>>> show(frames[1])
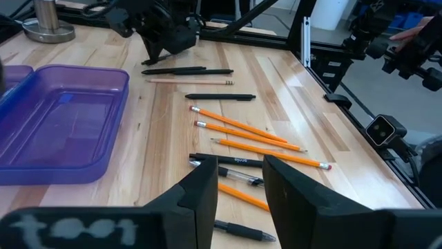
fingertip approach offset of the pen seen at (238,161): 7.2 inches
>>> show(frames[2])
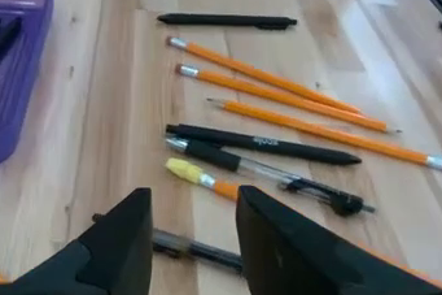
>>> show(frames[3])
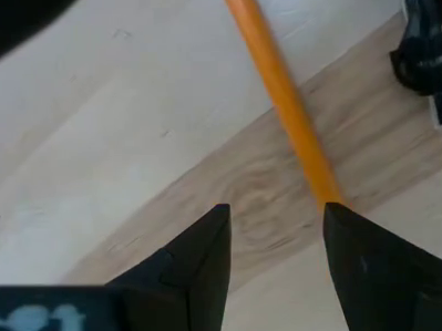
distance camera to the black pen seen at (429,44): 3.7 inches
